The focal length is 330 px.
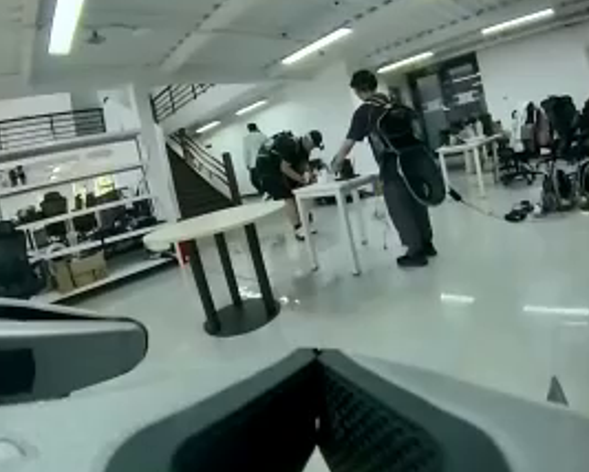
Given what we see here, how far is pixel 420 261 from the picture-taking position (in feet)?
8.24

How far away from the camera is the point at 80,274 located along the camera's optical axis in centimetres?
346.1

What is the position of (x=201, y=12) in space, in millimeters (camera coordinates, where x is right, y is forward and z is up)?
(-1043, 3059, 2370)

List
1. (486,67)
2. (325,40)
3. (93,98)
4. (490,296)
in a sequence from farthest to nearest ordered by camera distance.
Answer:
(93,98) > (486,67) > (325,40) > (490,296)

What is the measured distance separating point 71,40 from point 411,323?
11.179ft

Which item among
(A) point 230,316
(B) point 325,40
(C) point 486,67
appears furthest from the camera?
(C) point 486,67

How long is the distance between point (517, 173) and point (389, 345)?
425.6 centimetres

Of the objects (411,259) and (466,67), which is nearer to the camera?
(411,259)

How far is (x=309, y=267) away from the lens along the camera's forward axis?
309.9 cm

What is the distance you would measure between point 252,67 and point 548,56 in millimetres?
4578

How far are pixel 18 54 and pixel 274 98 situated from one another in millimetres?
3357

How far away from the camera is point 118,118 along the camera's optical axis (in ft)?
18.22

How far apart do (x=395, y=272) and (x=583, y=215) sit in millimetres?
1853

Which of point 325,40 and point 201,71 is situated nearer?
point 325,40

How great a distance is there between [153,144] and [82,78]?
1.28 metres

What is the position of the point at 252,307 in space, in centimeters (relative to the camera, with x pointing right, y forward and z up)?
(-31.3, 250.1, -53.6)

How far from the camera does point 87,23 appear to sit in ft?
8.61

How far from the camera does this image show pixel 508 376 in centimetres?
117.4

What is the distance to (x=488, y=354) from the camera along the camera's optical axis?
1347mm

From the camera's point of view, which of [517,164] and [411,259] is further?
[517,164]

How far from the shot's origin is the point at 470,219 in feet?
10.67

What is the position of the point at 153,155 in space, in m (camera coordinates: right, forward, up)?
(-1.950, 4.334, 1.063)

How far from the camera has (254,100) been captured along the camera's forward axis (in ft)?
15.26
